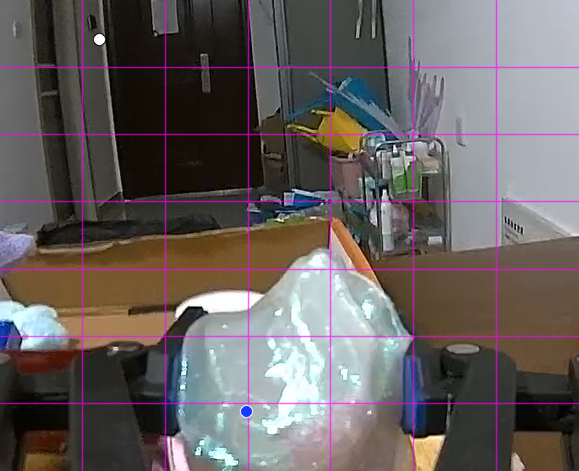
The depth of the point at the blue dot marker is 10.3cm.
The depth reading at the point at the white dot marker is 444.8cm.
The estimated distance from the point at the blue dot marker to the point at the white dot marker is 486.7cm.
